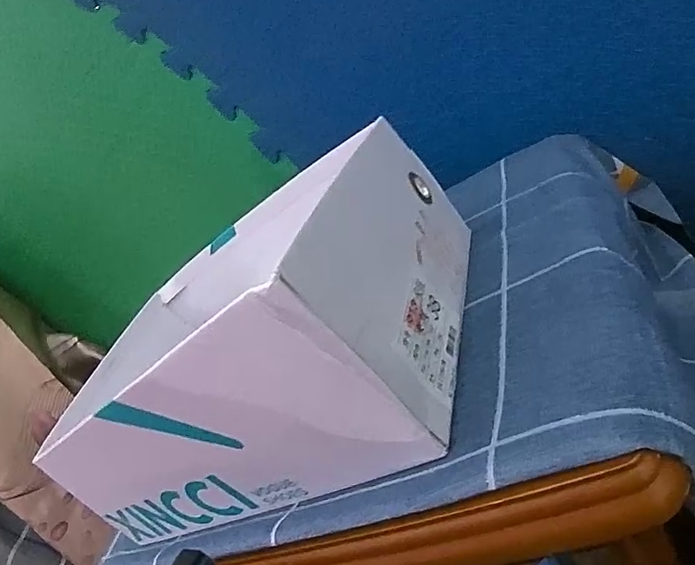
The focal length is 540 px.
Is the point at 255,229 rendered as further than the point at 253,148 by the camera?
No

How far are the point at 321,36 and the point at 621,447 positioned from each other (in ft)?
1.586

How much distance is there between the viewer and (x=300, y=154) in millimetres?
610

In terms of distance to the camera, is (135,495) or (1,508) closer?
(135,495)

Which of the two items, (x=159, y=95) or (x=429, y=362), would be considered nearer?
(x=429, y=362)

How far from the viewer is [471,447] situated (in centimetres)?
22.0

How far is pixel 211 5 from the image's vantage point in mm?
511

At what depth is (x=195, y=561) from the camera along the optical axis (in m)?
0.097

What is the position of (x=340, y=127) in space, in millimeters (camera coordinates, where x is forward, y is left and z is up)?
(576, 9, 173)

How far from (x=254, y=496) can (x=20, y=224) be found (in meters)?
0.742

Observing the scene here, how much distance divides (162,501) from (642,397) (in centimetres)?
29.0

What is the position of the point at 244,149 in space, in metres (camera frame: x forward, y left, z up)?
(0.623, 0.122, 0.164)

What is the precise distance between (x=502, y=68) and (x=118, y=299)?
674 mm

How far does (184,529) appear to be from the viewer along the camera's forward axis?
0.331 meters

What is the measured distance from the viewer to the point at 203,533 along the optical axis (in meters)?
0.319

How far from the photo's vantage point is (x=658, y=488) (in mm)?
161

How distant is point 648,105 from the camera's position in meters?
0.451

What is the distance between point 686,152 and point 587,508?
0.447 metres

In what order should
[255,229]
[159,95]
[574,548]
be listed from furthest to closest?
[159,95] → [255,229] → [574,548]

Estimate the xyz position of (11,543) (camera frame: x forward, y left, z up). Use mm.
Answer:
(867, 727, -499)

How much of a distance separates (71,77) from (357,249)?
558 millimetres

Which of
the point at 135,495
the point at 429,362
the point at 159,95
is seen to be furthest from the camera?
the point at 159,95

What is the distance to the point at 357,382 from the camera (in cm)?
21.9
